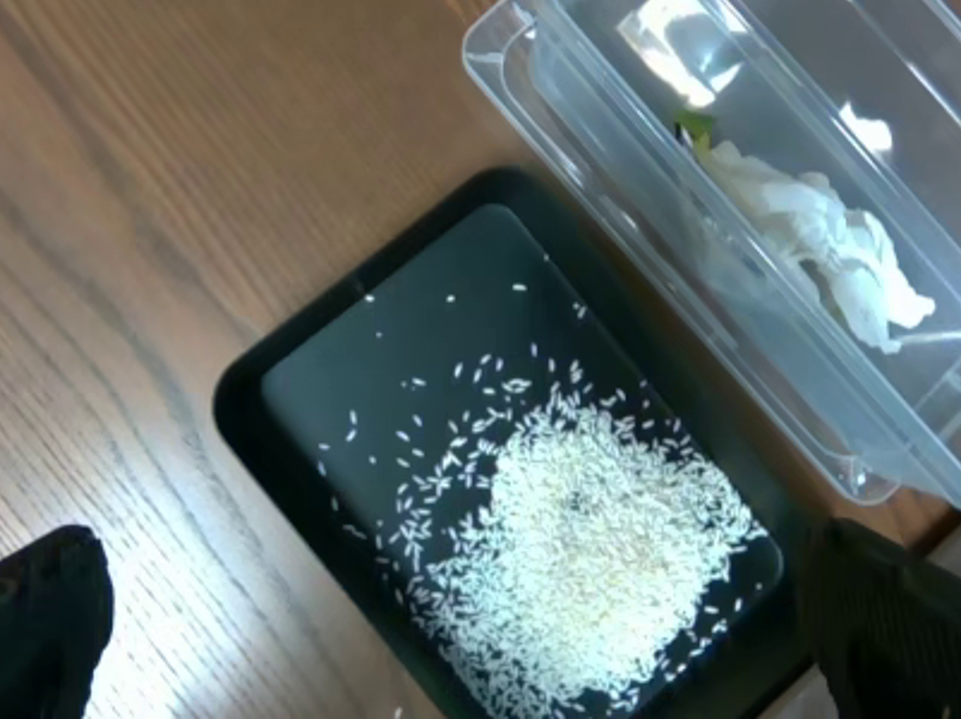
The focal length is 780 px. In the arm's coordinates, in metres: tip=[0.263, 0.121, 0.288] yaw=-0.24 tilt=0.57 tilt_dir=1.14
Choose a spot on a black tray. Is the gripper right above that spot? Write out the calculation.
Black tray: pixel (487, 284)
Spot straight below the gripper: (374, 419)
Offset right in the picture ~ 0.057 m
Offset up in the picture ~ 0.069 m
Picture right, in the arm's axes = (cos(yaw), sin(yaw)) = (cos(-0.24), sin(-0.24)) = (0.971, -0.238)
Picture up, in the arm's axes = (-sin(yaw), cos(yaw)) = (0.238, 0.971)
Move = offset right * picture right + offset up * picture up = 0.057 * (0.971, -0.238) + 0.069 * (0.238, 0.971) = (0.072, 0.053) m
New position = tip + move = (0.263, 0.121) + (0.072, 0.053) = (0.335, 0.174) m
Distance to move = sqrt(0.072**2 + 0.053**2) = 0.089 m
Lined up (within 0.02 m)? 0.089 >= 0.02, so no
